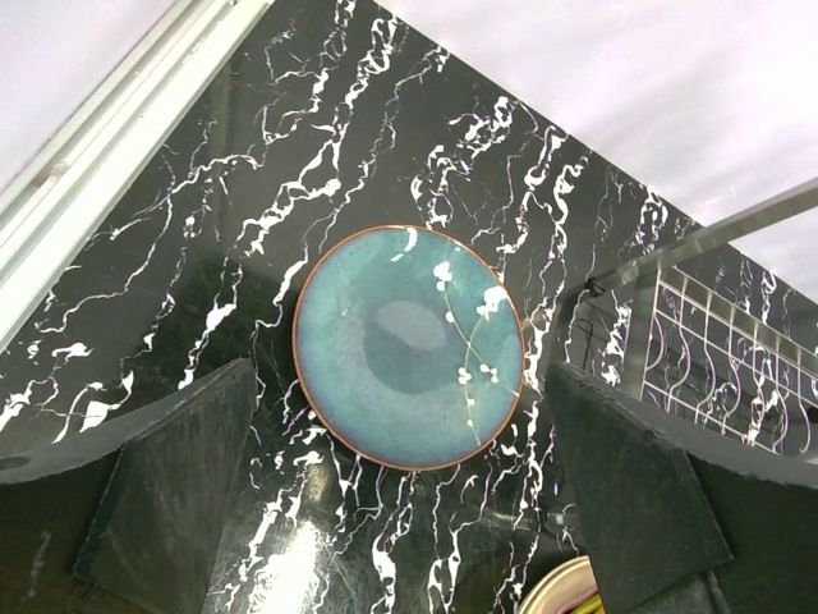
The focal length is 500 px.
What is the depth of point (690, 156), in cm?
58.9
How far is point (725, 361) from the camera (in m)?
0.614
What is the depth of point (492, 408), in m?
0.446
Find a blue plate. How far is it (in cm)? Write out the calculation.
Location: (407, 339)
Endpoints: (407, 227), (407, 468)
Size in the image = 468 - 227 = 241 px
Real size ≈ 21.1 cm
Depth = focal length · real size / size in the image = 500 · 21.1 / 241 = 43.8 cm
